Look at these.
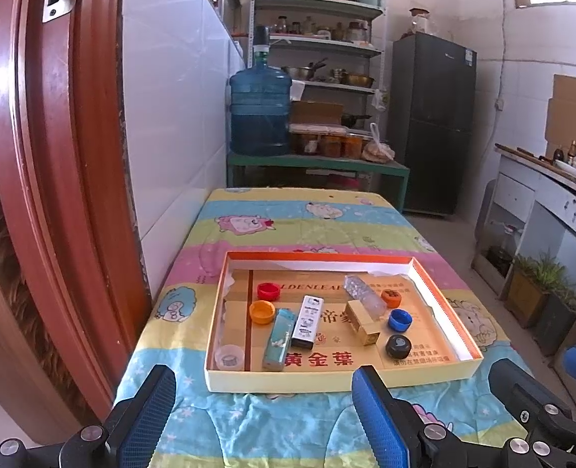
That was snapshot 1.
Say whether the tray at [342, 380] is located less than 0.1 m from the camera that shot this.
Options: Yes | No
No
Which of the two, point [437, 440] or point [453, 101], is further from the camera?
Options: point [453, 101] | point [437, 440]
point [453, 101]
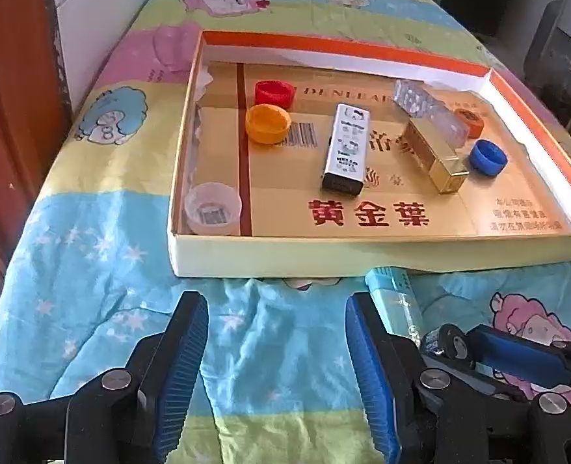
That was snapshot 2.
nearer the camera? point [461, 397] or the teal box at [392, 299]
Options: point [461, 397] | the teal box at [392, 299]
point [461, 397]
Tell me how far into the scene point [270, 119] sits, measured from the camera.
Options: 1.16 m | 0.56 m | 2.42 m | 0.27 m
0.27 m
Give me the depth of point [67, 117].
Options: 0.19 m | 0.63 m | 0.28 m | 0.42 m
0.28 m
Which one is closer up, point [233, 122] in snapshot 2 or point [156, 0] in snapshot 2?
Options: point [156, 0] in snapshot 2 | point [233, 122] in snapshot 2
point [233, 122] in snapshot 2
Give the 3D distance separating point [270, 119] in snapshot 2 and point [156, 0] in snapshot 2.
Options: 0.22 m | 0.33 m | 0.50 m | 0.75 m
0.33 m
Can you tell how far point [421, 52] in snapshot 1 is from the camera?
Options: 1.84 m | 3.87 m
1.84 m
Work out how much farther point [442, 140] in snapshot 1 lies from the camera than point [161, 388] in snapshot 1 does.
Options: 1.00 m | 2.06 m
2.06 m
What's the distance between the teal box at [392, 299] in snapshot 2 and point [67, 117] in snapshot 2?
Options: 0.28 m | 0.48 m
0.28 m
